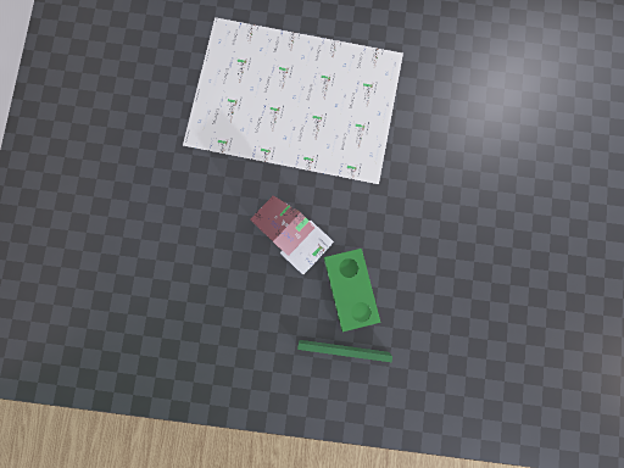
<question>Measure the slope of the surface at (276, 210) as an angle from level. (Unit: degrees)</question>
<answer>roughly 56°</answer>
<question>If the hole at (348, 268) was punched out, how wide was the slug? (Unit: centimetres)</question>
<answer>roughly 2.7 cm</answer>
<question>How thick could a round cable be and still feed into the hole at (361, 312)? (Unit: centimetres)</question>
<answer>roughly 2.7 cm</answer>
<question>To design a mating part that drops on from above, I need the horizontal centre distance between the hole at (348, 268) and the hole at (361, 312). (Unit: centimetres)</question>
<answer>roughly 6.2 cm</answer>
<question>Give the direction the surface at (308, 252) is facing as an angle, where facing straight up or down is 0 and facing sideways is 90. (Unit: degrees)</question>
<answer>roughly 1°</answer>
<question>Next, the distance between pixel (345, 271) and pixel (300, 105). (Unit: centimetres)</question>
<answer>roughly 25.8 cm</answer>
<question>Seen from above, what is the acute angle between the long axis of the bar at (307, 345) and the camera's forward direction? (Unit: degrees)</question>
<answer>roughly 83°</answer>
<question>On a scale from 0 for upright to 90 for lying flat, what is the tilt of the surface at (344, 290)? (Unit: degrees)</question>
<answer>roughly 90°</answer>
